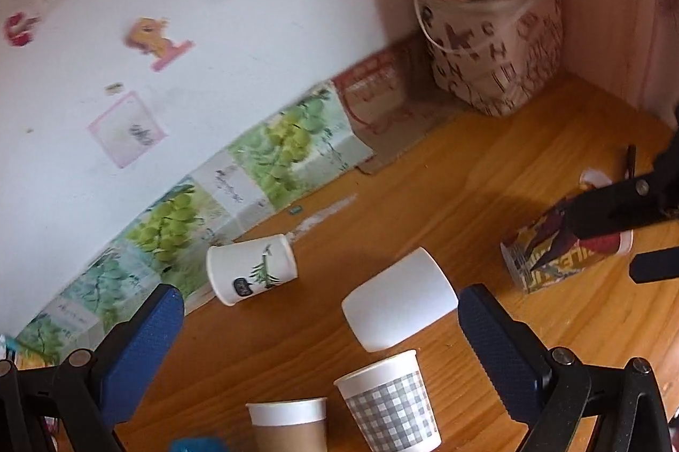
Query: With a barrier placed midway between the checked cup at [389, 410] and the small leaf-print cup at [253, 268], which side of it in the image, left or right, would the arm reach to grab the small leaf-print cup at [253, 268]?
Result: left
Query: Suppose the checked cup at [389, 410] and the small leaf-print cup at [253, 268] swapped positions. From the camera's view, which side of the small leaf-print cup at [253, 268] would the checked cup at [389, 410] sit on, left or right?
Result: left
Query: Does the brown-sleeved cup at [290, 442] fail to be nearer the lens than the small leaf-print cup at [253, 268]?
Result: no
